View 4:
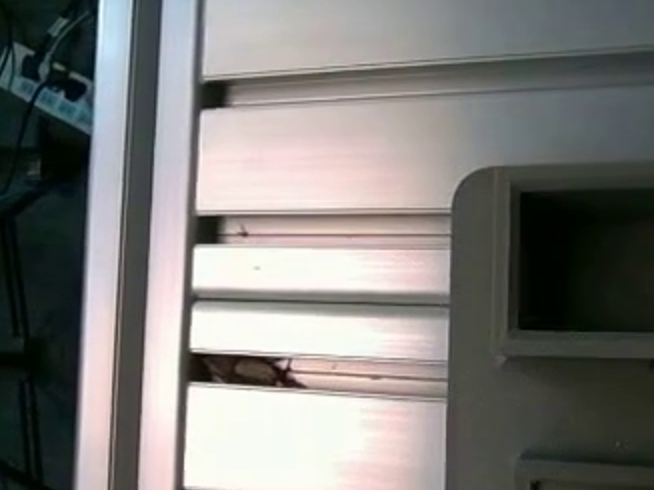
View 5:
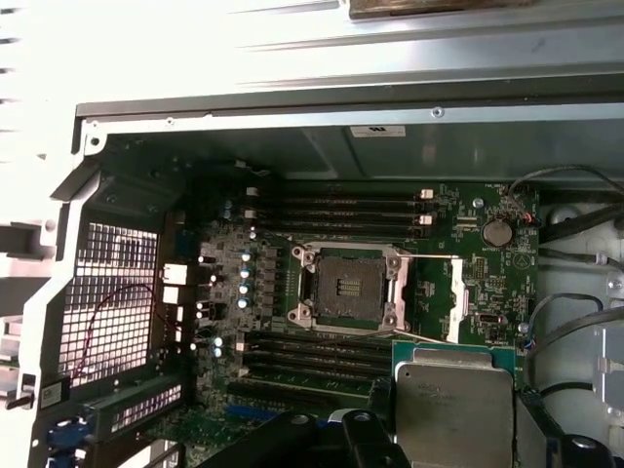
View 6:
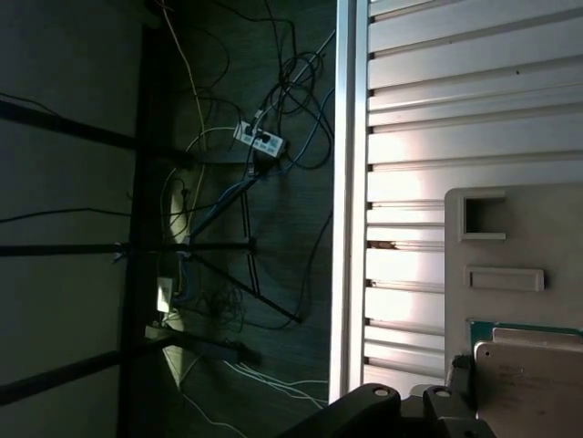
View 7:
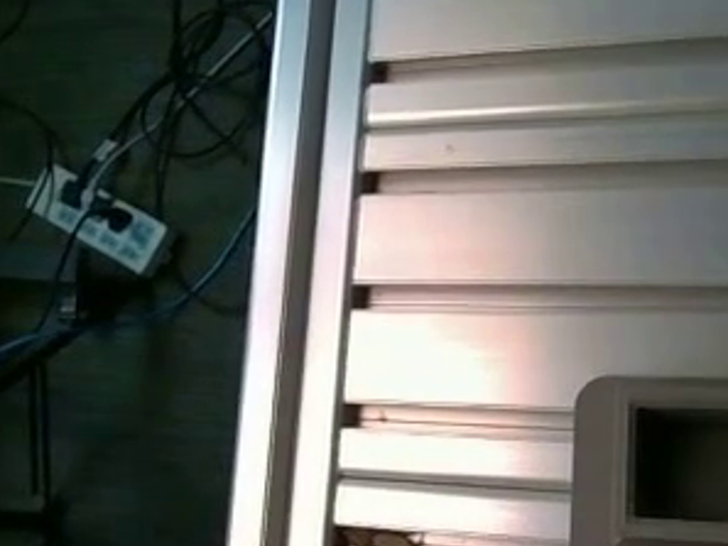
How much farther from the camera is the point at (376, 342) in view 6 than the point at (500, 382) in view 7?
46 mm.
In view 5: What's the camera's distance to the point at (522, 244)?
308 mm.
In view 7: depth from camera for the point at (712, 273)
295 mm.
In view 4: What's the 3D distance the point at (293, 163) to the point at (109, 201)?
60 mm.
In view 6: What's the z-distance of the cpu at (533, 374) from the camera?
126 mm.
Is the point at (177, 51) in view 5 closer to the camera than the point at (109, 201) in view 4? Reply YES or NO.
NO.
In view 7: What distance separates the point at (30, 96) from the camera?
1449 mm.
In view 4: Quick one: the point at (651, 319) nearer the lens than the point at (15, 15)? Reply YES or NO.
YES.
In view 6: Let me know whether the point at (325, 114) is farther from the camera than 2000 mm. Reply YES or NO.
NO.
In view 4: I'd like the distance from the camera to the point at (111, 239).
246 mm.
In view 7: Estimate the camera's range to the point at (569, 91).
321 mm.
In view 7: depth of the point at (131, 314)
1321 mm.
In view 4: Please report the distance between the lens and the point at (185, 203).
246 mm.
